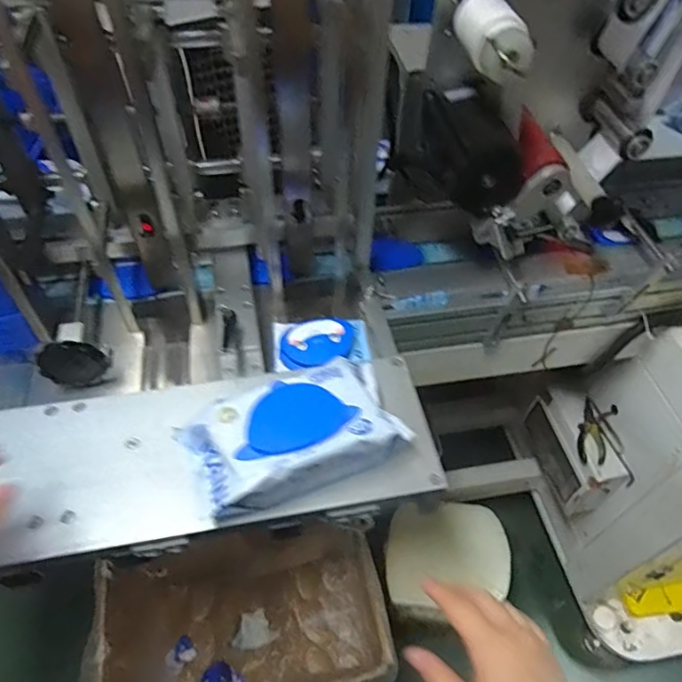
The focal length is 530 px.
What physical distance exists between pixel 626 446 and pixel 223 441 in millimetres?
863

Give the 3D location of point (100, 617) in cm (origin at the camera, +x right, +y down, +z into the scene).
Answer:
(-45.0, 51.9, 96.1)

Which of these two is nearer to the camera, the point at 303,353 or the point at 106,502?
the point at 106,502

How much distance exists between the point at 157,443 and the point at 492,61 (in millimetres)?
545

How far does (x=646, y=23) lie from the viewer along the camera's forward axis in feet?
2.004

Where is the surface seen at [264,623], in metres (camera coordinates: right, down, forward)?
(-0.187, 0.688, 1.243)

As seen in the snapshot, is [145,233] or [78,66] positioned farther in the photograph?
[145,233]

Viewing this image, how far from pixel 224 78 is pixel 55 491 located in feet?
1.627

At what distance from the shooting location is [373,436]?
509mm

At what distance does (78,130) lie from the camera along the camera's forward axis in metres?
0.646

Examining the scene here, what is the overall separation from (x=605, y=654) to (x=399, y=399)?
3.782 ft

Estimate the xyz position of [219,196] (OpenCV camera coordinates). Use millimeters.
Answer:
(-177, -208, 793)

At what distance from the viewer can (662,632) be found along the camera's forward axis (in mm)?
1175

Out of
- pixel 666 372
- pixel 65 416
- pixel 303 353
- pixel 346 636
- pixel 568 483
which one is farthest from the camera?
pixel 346 636

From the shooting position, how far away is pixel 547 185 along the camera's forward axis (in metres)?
0.699

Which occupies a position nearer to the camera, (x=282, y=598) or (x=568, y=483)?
(x=568, y=483)

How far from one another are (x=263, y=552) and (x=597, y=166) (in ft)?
3.422

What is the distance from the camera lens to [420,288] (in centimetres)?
80.7

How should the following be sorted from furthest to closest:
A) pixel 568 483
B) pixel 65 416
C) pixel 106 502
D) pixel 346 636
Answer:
pixel 346 636
pixel 568 483
pixel 65 416
pixel 106 502

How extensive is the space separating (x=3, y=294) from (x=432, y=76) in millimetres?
602

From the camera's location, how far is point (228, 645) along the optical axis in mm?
1210

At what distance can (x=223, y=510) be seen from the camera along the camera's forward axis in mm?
477

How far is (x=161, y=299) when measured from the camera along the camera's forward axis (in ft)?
2.539
